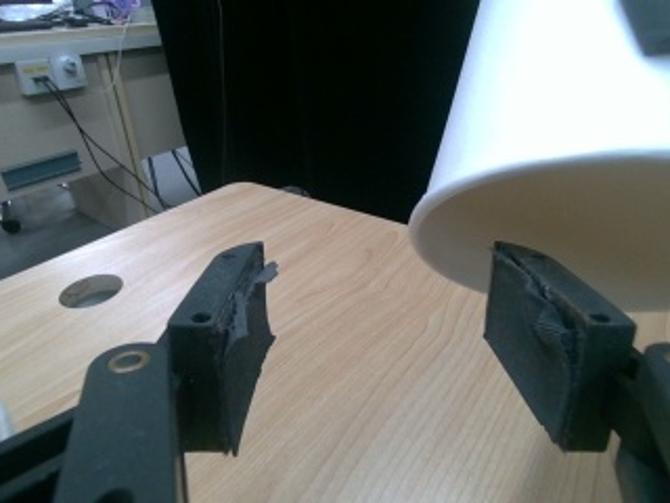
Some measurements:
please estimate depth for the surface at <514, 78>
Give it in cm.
9.5 cm.
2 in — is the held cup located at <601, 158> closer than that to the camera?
No.
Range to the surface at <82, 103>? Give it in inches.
52.6 in.
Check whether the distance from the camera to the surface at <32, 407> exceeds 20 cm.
Yes.
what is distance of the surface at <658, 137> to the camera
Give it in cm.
7.2 cm.
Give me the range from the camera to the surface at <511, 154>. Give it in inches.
3.3 in.
